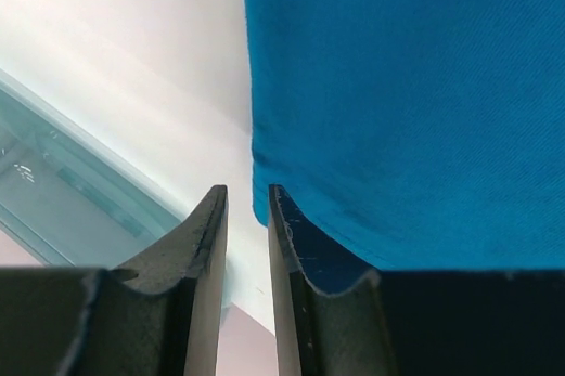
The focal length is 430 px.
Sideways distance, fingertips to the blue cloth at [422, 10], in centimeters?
Approximately 3.8 cm right.
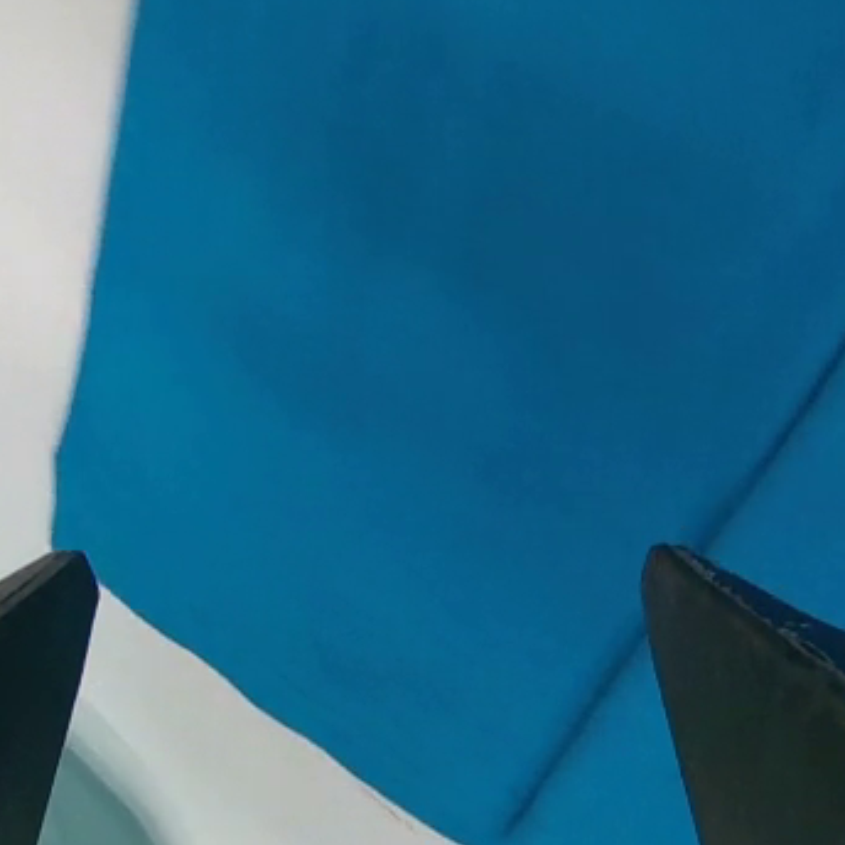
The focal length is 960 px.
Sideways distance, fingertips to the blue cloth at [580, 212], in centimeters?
Approximately 4.6 cm right.
